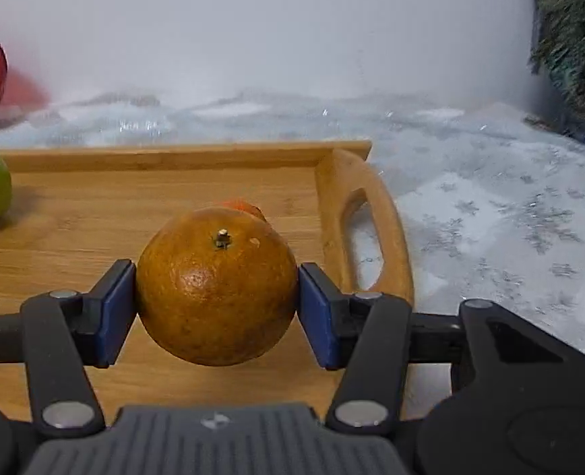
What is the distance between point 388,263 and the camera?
0.230 metres

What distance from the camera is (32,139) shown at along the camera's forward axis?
45.3cm

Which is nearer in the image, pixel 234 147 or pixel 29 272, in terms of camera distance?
pixel 29 272

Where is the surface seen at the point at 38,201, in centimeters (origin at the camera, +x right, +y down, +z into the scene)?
(-18.4, -2.2, 33.2)

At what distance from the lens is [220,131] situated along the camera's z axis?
47.3 cm

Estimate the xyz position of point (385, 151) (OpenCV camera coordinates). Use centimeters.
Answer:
(8.2, -7.3, 43.0)

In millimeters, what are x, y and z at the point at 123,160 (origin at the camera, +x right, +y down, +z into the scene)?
(-130, -58, 367)

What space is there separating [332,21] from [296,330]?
1.601 ft

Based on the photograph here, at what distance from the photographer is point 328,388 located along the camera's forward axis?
0.208 metres

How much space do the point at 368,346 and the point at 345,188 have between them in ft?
0.766

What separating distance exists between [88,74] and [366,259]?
0.524 m

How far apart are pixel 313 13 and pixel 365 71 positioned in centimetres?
10.6

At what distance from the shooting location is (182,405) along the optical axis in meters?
0.199

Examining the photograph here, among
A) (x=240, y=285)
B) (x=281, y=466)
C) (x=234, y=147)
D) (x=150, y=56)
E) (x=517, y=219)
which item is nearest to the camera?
(x=281, y=466)

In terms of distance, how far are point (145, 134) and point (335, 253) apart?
28.1cm

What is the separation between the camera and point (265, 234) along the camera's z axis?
0.137m

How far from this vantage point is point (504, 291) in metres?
0.265

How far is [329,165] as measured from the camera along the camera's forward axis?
353 millimetres

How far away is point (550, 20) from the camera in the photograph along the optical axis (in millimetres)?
513

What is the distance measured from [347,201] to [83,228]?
0.169 metres

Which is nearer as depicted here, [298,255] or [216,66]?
[298,255]

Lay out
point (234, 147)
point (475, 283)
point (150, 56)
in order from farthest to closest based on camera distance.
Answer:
point (150, 56)
point (234, 147)
point (475, 283)
